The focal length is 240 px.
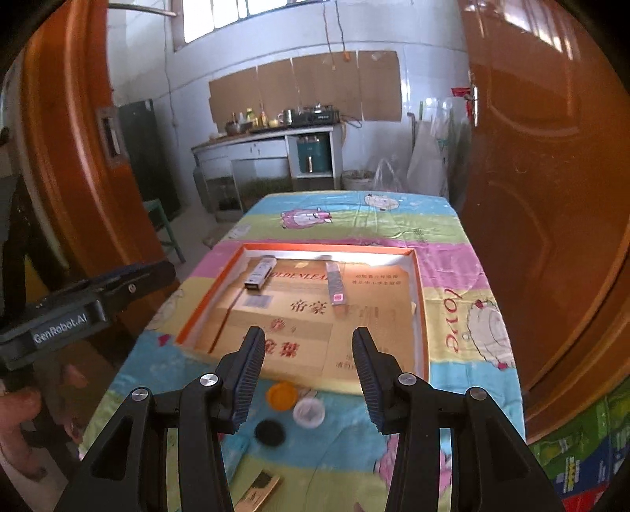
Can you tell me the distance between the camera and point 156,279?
0.141 meters

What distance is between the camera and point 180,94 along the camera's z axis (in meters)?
1.854

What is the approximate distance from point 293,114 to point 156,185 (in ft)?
5.542

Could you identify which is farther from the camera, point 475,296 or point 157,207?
point 157,207

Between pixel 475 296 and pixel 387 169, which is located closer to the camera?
pixel 475 296

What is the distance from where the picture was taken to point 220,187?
6.594 ft

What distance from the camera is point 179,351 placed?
0.960ft

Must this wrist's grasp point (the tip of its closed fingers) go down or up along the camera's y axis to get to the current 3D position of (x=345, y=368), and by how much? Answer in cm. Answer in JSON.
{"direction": "down", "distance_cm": 7.3}

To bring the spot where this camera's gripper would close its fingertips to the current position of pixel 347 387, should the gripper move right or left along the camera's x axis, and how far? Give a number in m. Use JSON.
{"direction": "right", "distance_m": 0.035}

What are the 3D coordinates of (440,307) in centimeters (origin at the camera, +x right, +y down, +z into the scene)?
(18.2, 5.2, 30.5)

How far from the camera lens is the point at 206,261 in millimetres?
460

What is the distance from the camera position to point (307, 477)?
0.537 ft

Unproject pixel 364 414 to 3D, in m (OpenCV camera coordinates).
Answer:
(0.053, 0.144, 0.207)

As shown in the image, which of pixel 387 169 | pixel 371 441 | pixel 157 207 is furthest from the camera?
pixel 157 207

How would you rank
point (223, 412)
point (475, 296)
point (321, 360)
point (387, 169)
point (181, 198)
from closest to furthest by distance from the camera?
point (223, 412) < point (321, 360) < point (475, 296) < point (387, 169) < point (181, 198)

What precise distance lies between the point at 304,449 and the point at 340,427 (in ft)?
0.138

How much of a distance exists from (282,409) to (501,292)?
771 millimetres

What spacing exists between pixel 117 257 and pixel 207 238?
1150 mm

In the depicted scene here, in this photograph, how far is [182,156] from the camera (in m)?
2.330

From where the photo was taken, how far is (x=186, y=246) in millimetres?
1891

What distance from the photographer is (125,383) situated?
0.246 metres

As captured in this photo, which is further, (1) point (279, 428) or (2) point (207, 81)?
(2) point (207, 81)

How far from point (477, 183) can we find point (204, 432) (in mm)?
1081

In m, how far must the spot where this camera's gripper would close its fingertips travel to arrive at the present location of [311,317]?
0.186

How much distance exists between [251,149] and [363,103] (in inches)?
39.50

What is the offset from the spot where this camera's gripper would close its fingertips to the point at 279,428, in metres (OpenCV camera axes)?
(-0.031, 0.117, 0.070)

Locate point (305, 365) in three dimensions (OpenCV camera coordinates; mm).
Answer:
(-6, 109, 265)
